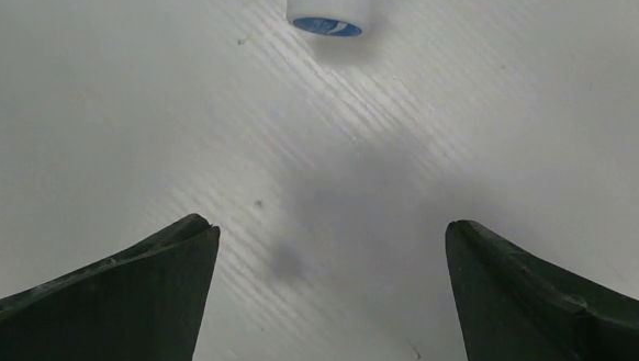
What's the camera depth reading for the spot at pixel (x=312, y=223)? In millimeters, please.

203

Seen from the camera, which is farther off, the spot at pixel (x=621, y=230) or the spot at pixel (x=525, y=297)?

spot at pixel (x=621, y=230)

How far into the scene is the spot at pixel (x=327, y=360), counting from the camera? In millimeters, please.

205

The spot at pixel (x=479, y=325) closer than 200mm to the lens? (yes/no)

yes

